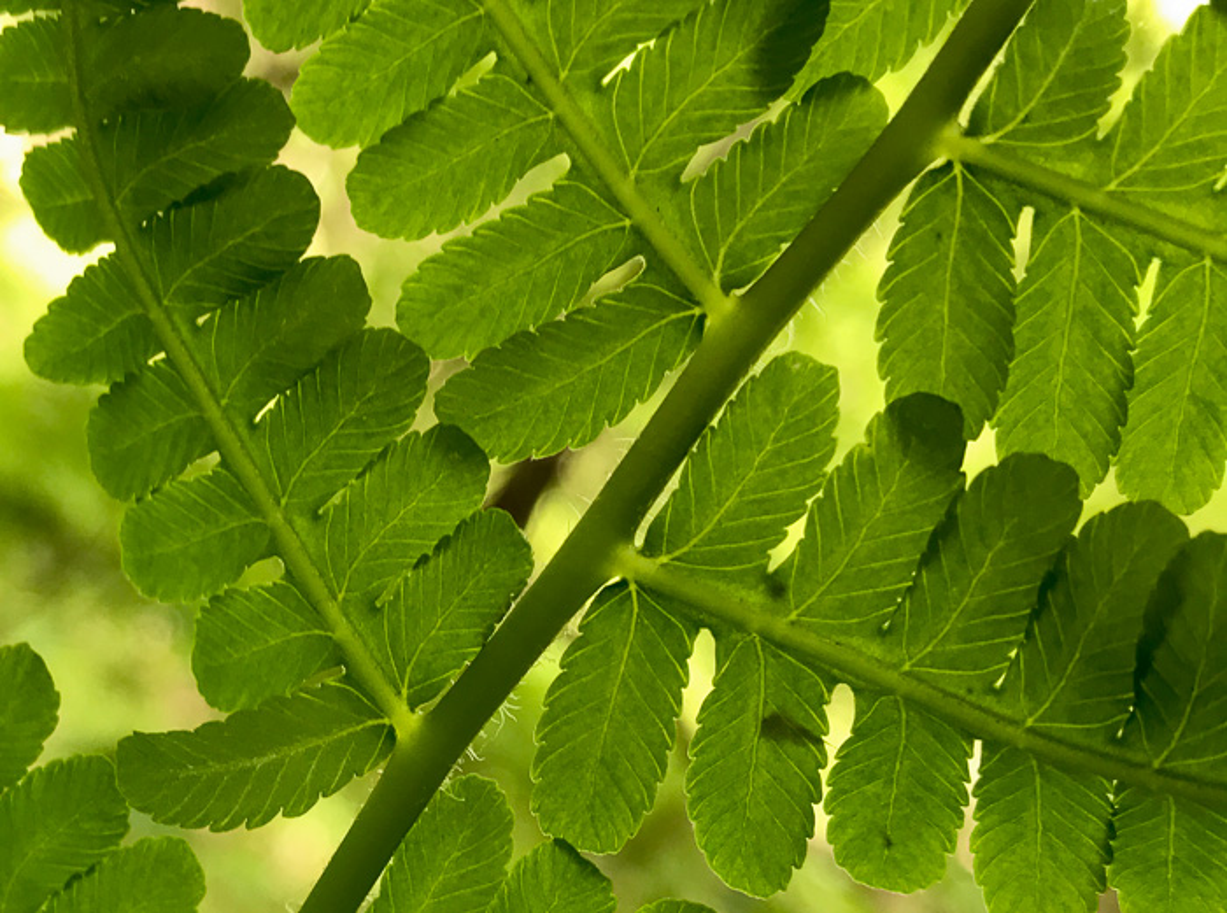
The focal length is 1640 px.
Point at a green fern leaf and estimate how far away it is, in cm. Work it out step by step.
Location: (1071, 347)
Edges: (1078, 211), (1082, 488)
Apparent size = √((1082 - 1078)² + (488 - 211)²) = 277 px
Actual size ≈ 1.6 cm
Distance = focal length × actual size / apparent size = 1640 × 1.6 / 277 = 9.5 cm
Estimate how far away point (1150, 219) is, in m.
0.09
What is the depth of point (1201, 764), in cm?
8.7
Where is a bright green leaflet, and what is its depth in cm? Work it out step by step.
Location: (610, 719)
Edges: (575, 845), (645, 593)
Apparent size = √((645 - 575)² + (845 - 593)²) = 262 px
Actual size ≈ 1.5 cm
Distance = focal length × actual size / apparent size = 1640 × 1.5 / 262 = 9.4 cm
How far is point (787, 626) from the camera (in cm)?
9.3
